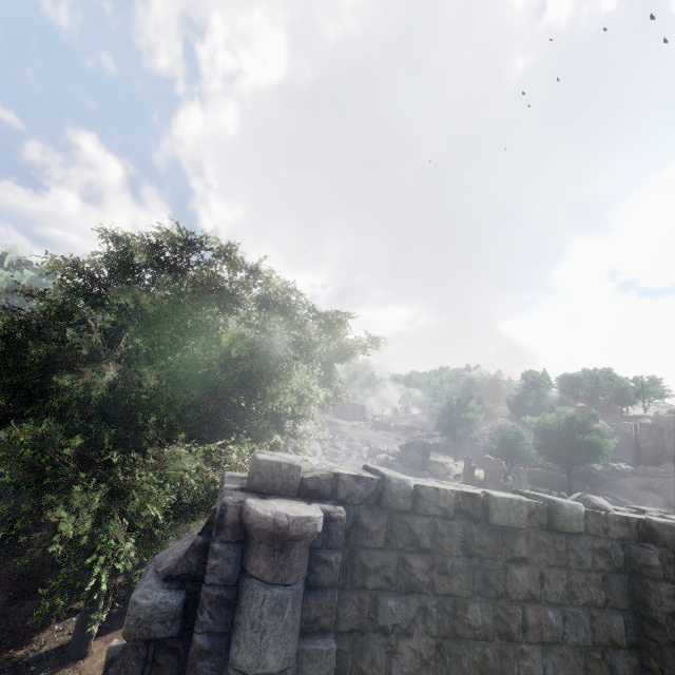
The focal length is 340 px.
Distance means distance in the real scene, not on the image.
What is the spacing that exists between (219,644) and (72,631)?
29.9 feet

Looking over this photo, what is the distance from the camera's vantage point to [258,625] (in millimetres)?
2879

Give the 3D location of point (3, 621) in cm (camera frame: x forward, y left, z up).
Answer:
(841, 832, -709)

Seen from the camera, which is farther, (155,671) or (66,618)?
(66,618)

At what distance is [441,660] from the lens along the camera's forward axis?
3764 millimetres

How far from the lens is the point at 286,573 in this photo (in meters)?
3.02

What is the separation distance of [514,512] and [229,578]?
3.43m

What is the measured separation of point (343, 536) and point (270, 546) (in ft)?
2.72

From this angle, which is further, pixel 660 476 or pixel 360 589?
pixel 660 476

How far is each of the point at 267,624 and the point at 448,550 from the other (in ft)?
7.38

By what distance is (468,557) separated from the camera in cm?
409

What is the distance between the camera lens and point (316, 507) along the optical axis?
3412 millimetres

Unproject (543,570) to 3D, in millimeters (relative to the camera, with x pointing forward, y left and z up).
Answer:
(4316, -2637, -2974)

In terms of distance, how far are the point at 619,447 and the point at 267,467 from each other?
89003mm

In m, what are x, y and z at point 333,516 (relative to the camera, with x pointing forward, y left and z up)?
(3.49, 0.04, -1.85)

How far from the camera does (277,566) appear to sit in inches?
118

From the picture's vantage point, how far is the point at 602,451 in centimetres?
4759

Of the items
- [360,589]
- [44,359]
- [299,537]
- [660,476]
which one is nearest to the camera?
[299,537]

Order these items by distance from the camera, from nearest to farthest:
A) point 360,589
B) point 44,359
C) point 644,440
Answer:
point 360,589, point 44,359, point 644,440

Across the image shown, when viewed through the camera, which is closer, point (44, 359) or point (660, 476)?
point (44, 359)

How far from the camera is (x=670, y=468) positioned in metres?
50.4

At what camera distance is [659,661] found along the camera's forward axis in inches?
165

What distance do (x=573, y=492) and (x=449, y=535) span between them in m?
63.3
